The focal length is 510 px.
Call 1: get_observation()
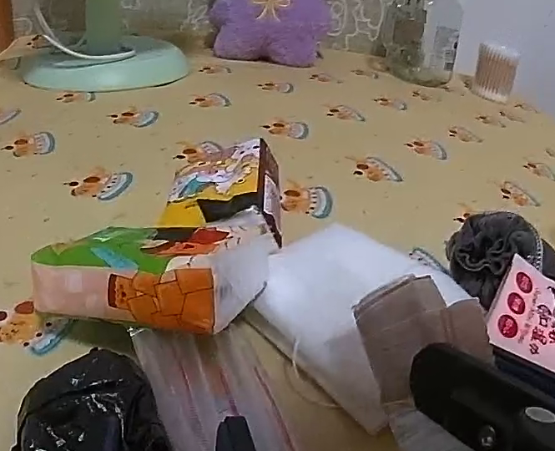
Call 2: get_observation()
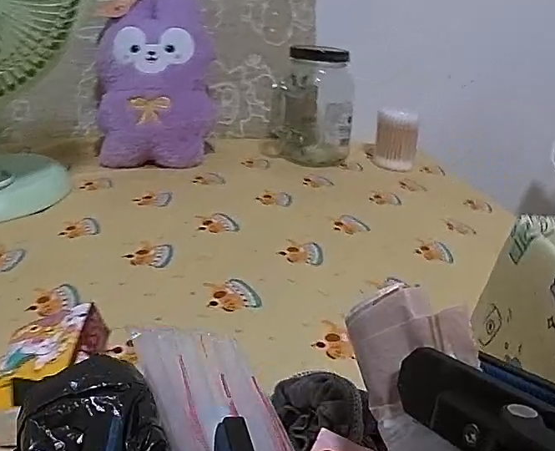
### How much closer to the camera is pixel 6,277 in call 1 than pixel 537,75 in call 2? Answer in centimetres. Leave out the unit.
59.2

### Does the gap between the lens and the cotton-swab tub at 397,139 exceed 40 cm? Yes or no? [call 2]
Yes.

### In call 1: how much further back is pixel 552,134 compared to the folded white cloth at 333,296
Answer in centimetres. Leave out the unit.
36.1

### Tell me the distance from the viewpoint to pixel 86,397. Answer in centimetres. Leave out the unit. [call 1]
12.1

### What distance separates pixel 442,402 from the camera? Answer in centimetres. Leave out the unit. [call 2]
11.7

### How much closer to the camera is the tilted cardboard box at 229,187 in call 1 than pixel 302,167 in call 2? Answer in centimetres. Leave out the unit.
38.6

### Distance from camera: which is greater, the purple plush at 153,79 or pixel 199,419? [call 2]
purple plush at 153,79

